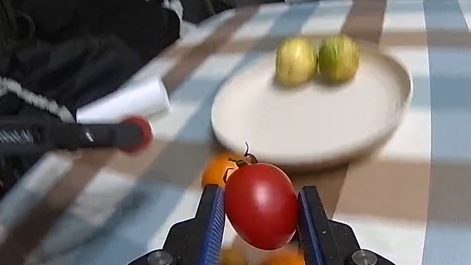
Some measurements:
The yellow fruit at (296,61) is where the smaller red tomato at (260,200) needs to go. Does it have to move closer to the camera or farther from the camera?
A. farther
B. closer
A
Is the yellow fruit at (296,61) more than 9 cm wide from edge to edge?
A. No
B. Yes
A
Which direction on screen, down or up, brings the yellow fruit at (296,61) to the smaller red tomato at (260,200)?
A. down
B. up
A
